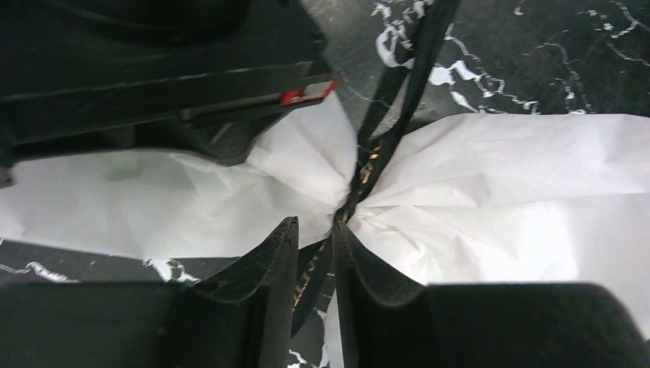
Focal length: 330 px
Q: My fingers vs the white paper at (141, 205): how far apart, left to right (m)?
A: Left 0.087 m.
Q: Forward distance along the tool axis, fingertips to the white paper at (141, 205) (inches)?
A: 0.7 in.
